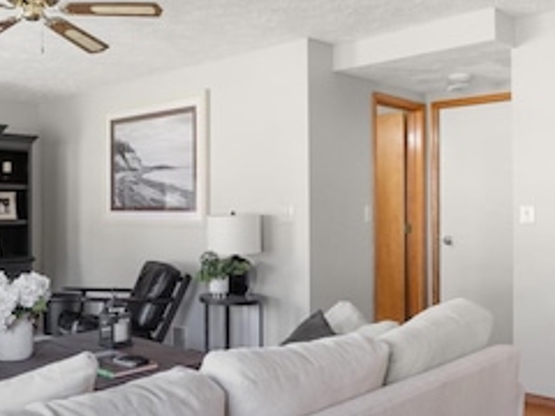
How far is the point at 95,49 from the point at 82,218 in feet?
10.0

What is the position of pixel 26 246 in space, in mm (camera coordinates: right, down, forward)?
(-2443, 371, 6047)

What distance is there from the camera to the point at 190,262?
5324mm

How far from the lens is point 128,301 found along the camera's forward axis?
4828mm

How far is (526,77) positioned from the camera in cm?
442

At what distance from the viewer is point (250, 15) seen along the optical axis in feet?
13.2

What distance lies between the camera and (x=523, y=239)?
14.6 feet

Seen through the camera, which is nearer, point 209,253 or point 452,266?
point 209,253

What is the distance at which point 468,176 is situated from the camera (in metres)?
5.84

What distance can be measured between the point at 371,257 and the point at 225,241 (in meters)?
1.30

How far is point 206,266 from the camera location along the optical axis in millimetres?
4642

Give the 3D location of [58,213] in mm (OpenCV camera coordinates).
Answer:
(-2258, 59, 6470)

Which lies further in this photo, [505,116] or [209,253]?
[505,116]

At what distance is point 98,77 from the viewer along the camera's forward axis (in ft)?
18.0

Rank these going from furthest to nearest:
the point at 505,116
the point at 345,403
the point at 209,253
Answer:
the point at 505,116 > the point at 209,253 > the point at 345,403

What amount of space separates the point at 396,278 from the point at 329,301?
1.14m

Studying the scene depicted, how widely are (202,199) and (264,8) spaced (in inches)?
70.8

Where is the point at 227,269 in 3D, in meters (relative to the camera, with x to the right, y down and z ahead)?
(-0.38, 0.43, 4.64)

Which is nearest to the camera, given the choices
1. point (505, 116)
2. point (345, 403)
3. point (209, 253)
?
point (345, 403)

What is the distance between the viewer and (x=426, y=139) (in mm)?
5978

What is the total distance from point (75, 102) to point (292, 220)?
9.20 feet

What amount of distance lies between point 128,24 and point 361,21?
145cm
